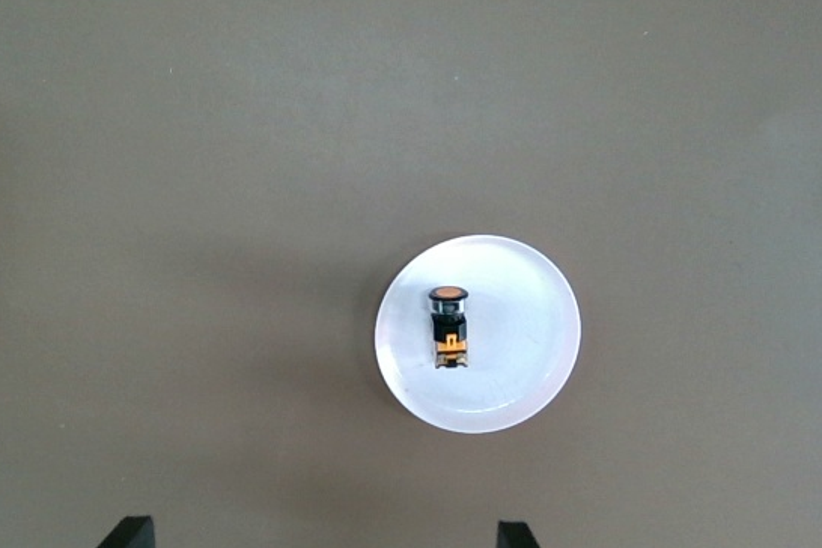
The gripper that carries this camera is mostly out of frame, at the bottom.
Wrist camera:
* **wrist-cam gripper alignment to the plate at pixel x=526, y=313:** Right 15.7 cm; up 2.5 cm.
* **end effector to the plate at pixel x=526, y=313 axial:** 37.3 cm.
